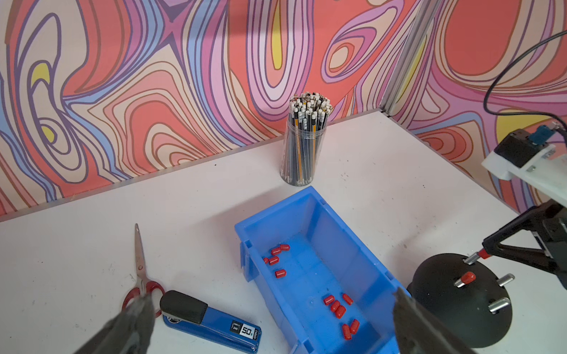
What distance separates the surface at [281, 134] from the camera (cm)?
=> 72 centimeters
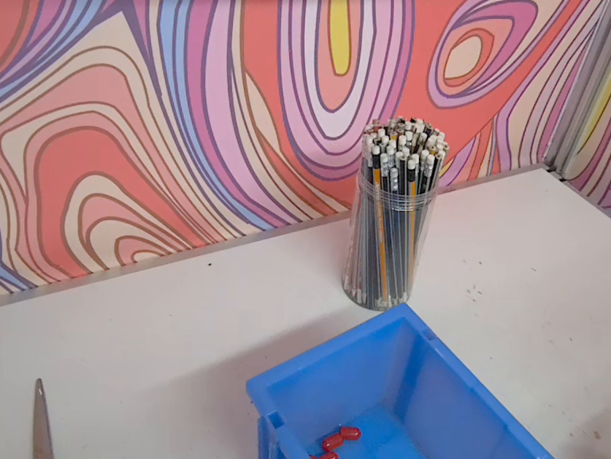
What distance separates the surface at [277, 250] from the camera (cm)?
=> 63 centimeters
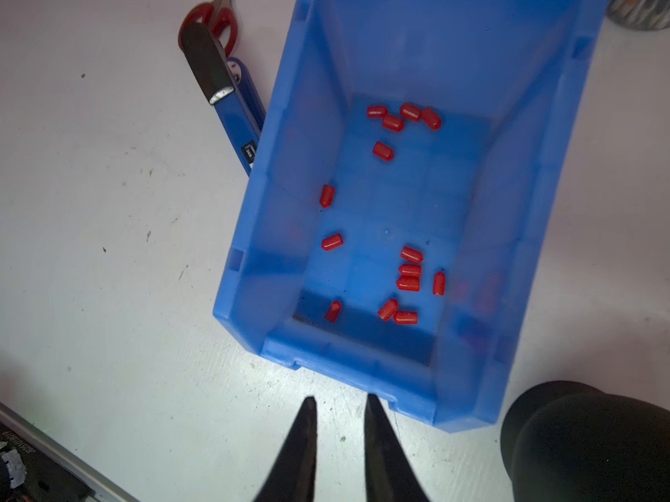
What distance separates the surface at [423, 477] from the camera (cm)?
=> 24 centimeters
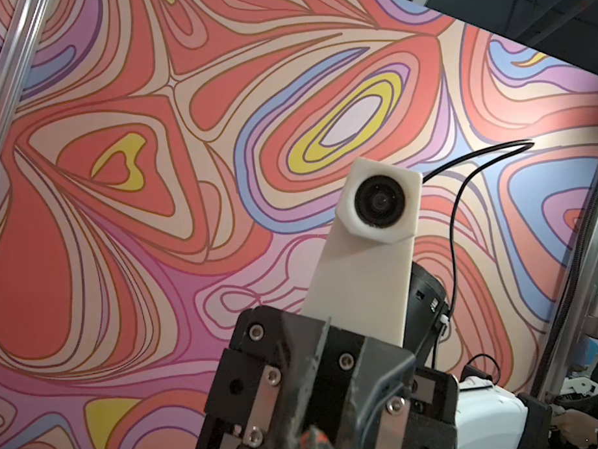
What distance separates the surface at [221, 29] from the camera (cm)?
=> 74 centimeters
